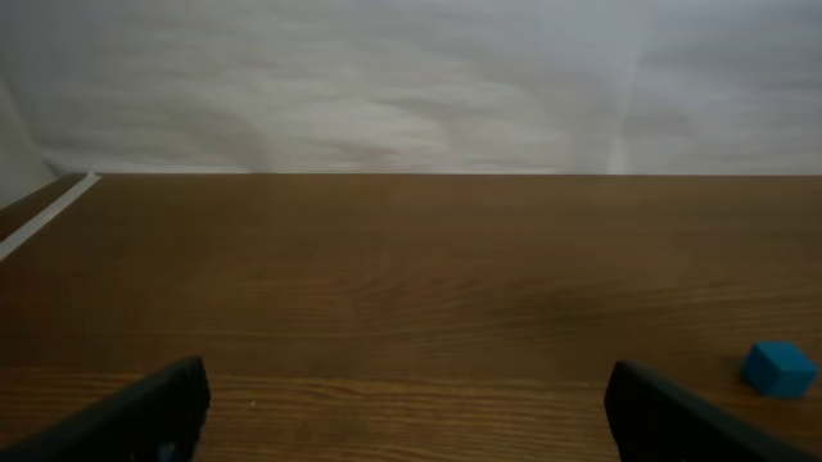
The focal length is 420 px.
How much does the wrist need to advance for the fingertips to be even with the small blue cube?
about 15.4 centimetres

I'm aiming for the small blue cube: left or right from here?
right

